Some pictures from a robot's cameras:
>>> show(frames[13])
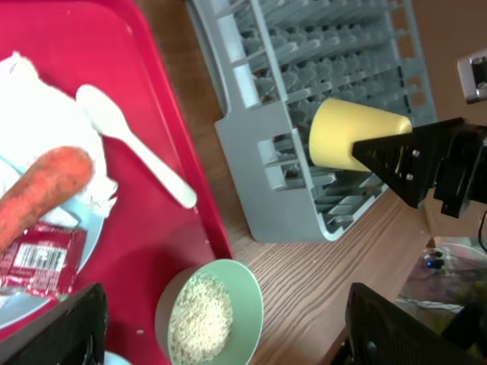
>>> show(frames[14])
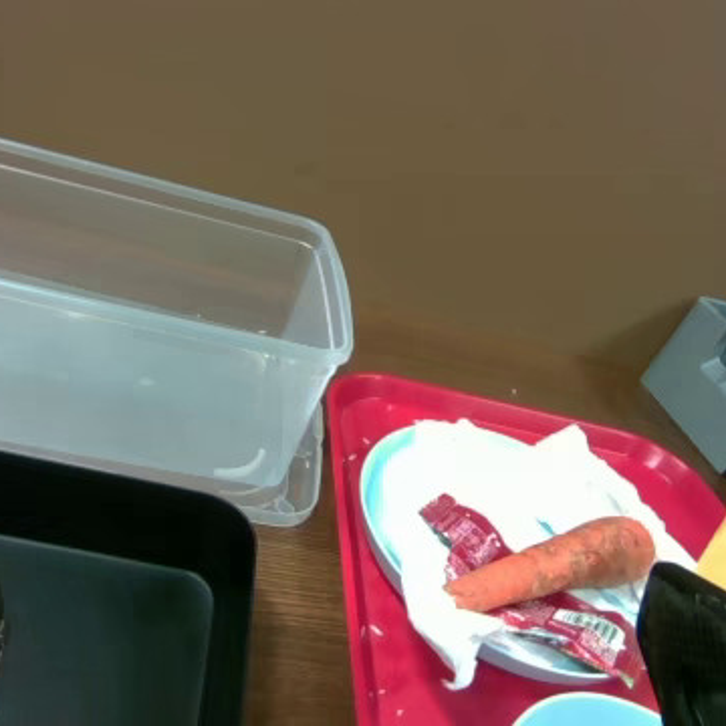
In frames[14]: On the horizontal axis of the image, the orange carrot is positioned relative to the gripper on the right.
